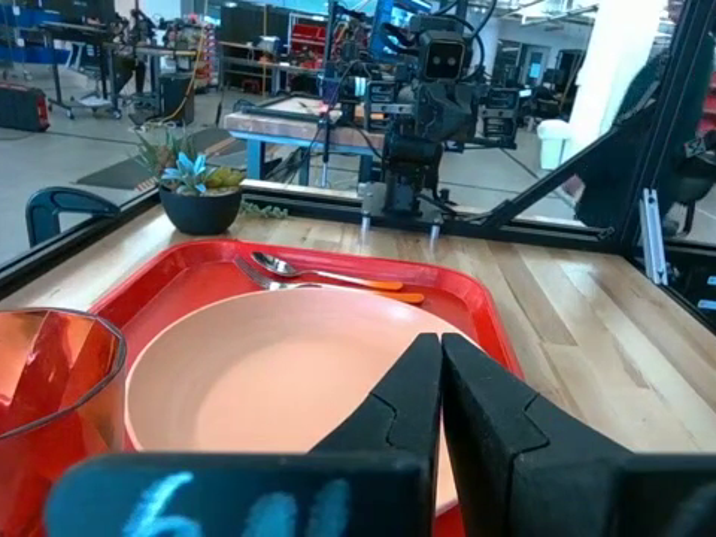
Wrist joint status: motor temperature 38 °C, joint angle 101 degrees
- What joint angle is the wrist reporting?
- The wrist joint angle is 101 degrees.
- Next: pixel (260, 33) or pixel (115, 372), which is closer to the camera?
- Pixel (115, 372).
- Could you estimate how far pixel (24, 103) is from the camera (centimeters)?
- About 458 cm.
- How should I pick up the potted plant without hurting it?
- Hold the pot, not the leaves.
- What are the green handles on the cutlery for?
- The handles are orange, not green.
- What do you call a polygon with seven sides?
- A polygon with seven sides is called a heptagon.
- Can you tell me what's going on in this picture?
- A gripper is over a wooden table set with a plate, a fork and a spoon on a red tray, beside a see-through cup, with a potted plant and a workshop behind.
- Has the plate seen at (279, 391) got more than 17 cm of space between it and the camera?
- Yes.
